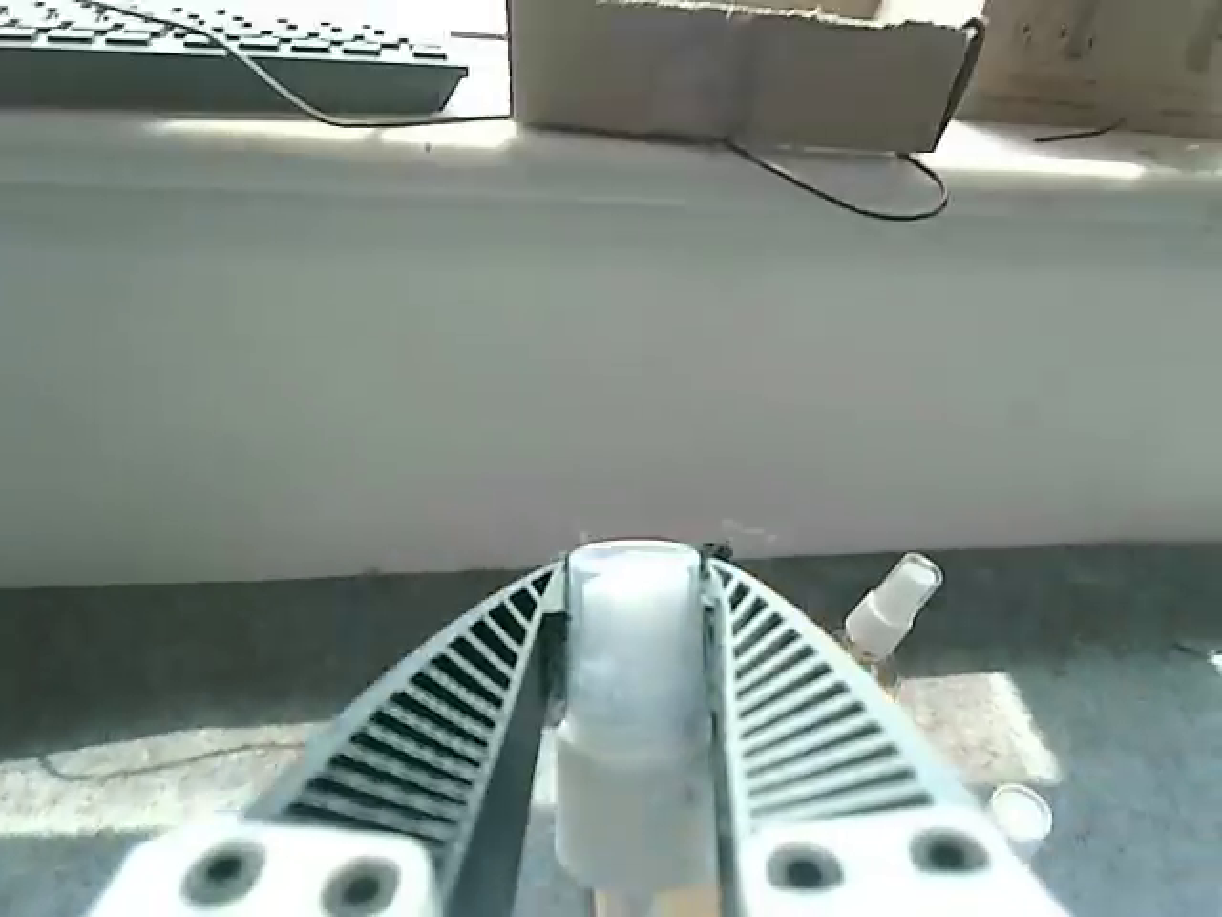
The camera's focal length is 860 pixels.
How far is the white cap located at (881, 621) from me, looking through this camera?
35.4 cm
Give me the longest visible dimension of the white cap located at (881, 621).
4.6 cm
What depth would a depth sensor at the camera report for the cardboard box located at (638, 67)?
34.0 cm
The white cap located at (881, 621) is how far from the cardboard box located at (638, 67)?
24.2 cm
